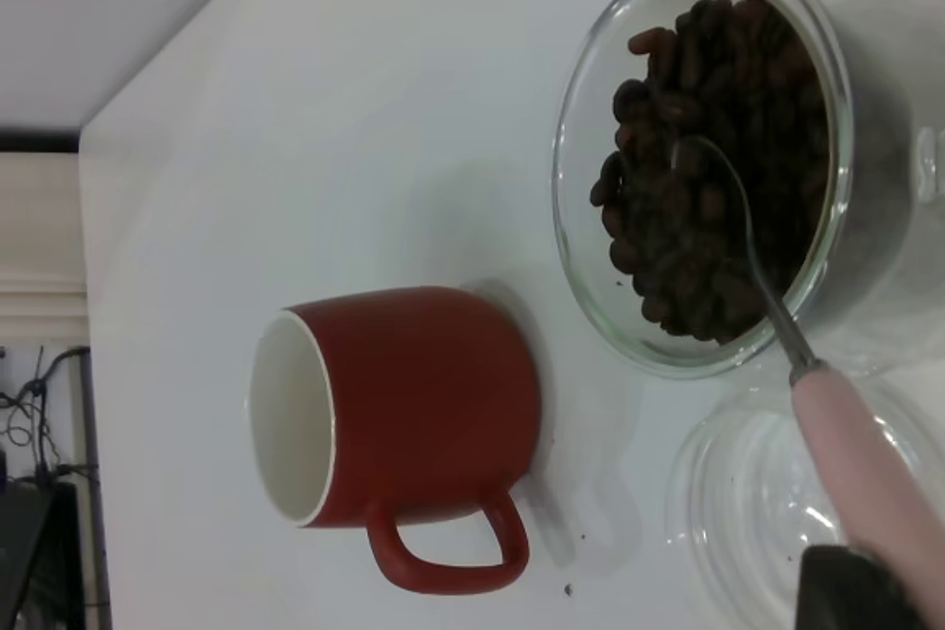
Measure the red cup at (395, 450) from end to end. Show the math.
True size ≈ 10.7 cm
Edge pixels: (395, 291), (395, 583)
Size in the image = 583 - 291 = 292 px
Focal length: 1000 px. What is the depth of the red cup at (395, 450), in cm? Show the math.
Distance = focal length × true size / size in the image = 1000 × 10.7 / 292 = 36.6 cm
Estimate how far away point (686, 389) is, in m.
0.326
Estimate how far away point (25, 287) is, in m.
0.912
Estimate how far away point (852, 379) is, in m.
0.275
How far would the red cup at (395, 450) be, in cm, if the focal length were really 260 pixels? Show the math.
Distance = focal length × true size / size in the image = 260 × 10.7 / 292 = 9.5 cm
